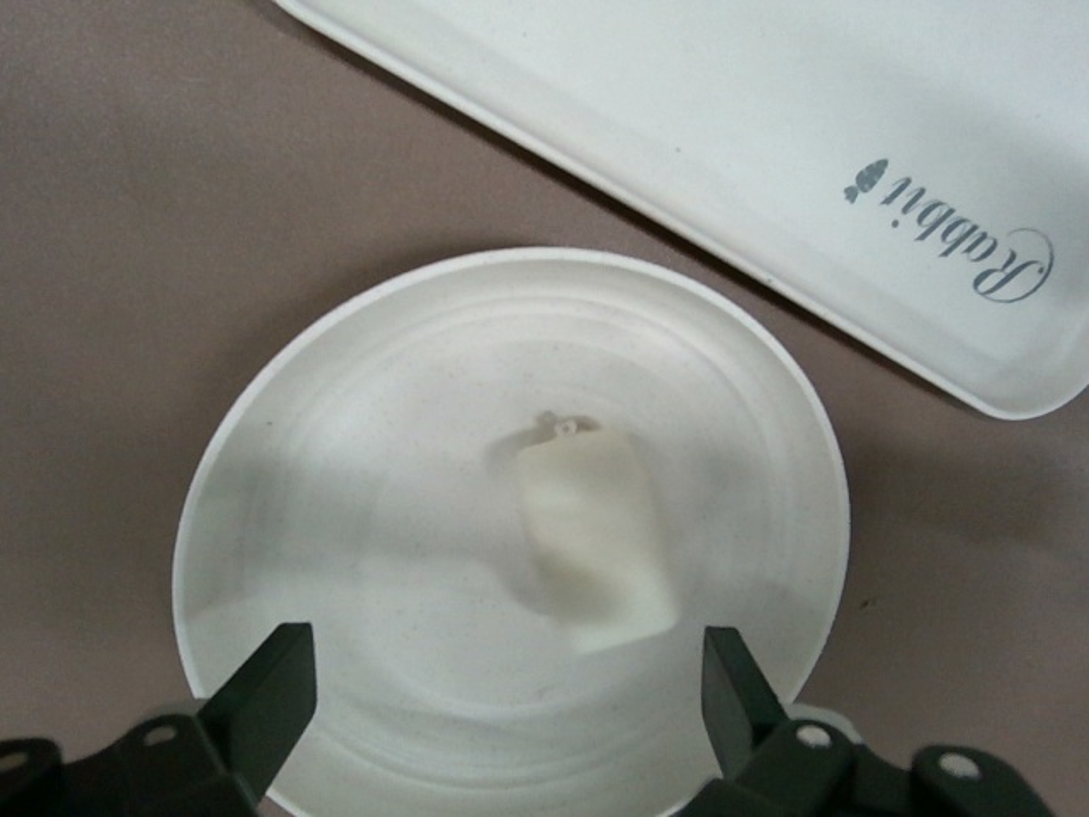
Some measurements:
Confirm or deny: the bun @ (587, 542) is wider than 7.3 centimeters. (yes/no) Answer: no
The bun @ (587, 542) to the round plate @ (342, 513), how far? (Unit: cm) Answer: It's about 7.4 centimeters.
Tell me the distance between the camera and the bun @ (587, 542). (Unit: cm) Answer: Around 20.4 centimeters.
